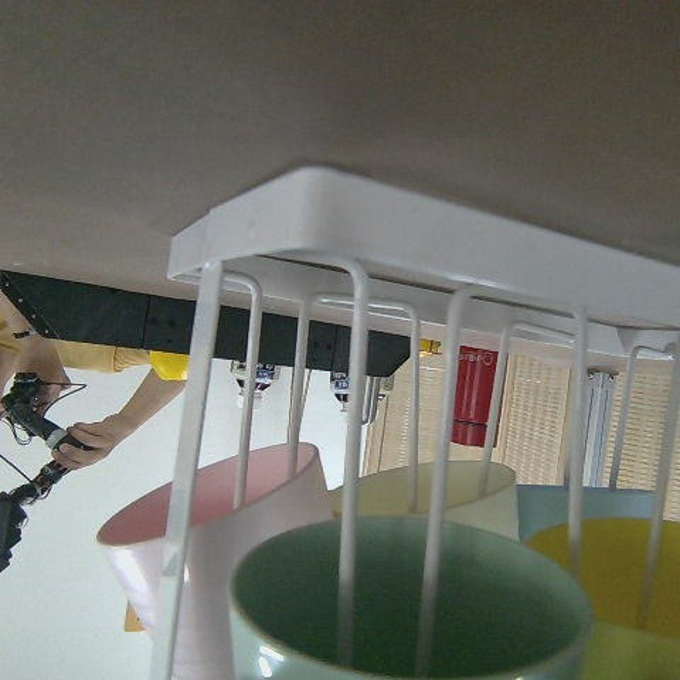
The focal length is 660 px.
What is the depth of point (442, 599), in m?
0.172
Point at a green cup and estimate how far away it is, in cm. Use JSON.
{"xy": [513, 615], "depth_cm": 16.1}
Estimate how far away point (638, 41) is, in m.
0.060
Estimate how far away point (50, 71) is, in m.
0.086
